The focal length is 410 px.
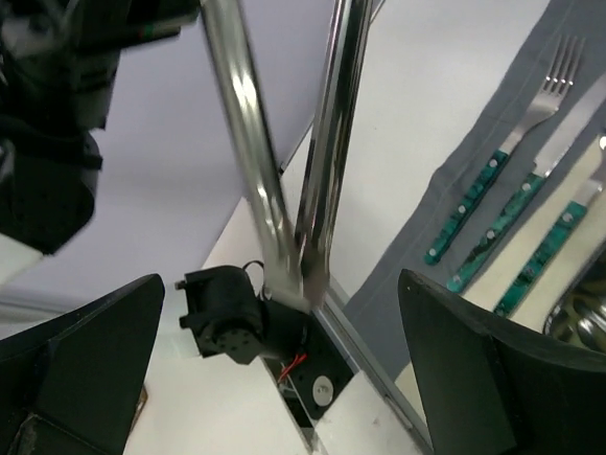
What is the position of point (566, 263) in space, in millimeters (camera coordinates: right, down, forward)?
(184, 25, 289)

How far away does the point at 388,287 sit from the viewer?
1.338 feet

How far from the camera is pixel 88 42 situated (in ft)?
0.533

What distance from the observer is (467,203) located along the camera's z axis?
360mm

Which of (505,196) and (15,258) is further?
(505,196)

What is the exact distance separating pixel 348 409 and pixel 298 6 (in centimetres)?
52.3

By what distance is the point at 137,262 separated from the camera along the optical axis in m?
0.684

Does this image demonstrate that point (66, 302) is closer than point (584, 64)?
No

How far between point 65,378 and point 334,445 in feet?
1.234

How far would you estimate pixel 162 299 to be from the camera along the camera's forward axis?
0.148 metres

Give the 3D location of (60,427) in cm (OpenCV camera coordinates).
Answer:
(-5.0, 4.1, 8.3)

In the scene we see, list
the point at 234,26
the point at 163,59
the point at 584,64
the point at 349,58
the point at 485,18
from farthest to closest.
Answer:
the point at 163,59 > the point at 485,18 > the point at 584,64 > the point at 349,58 > the point at 234,26

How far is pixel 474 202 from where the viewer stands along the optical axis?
35.6 centimetres

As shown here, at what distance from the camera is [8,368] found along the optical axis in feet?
0.227

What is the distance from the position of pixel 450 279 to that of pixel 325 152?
0.762 feet

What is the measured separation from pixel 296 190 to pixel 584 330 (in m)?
0.396

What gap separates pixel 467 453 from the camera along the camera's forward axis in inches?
3.67

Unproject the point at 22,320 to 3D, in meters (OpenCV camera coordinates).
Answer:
(-0.435, 0.144, 0.624)

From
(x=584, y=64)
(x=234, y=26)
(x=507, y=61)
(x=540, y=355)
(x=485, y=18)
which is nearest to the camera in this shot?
(x=540, y=355)

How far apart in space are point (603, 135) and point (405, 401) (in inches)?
10.12

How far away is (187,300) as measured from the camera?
1.310 feet

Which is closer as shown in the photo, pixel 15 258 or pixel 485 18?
pixel 15 258

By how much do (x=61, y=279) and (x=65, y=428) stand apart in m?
0.654
